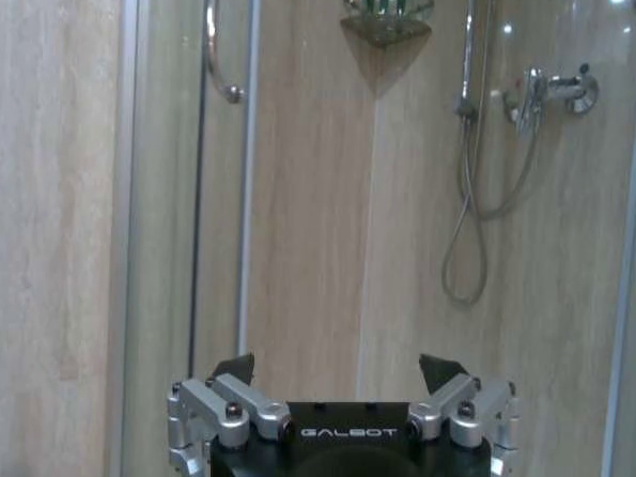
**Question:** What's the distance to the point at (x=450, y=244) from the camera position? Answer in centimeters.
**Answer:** 107.1cm

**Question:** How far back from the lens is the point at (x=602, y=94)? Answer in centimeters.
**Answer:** 81.9cm

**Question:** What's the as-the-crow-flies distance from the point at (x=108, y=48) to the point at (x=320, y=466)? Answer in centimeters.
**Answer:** 85.3cm

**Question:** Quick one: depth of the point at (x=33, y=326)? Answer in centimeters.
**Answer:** 69.0cm

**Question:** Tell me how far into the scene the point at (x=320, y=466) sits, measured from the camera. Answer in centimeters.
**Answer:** 11.6cm

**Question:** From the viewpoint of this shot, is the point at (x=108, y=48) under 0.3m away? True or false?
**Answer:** false

